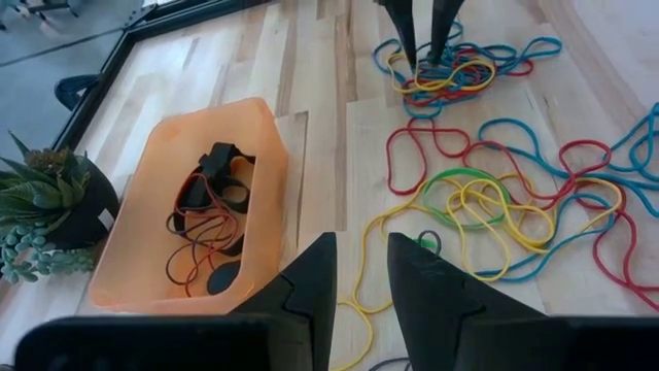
If a hook dragged the small potted plant near 58,195 horizontally until it reached the nearer side edge of the picture, would it move right or left?
Answer: left
Suppose the small potted plant near 58,195 and a cup placed at the exact middle of the image trade positions. Which way does the cup travel, right or left?
Answer: left
